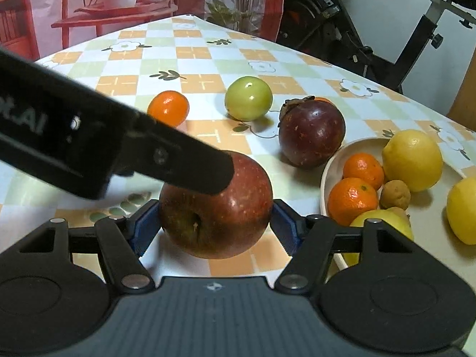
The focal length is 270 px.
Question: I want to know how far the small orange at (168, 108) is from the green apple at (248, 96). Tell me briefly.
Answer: Approximately 7.7 centimetres.

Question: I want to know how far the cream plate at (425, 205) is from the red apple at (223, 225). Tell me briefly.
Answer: Approximately 21.0 centimetres.

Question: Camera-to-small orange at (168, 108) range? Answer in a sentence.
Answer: It's 24.2 centimetres away.

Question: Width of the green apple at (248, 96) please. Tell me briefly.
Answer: Approximately 4.8 centimetres.

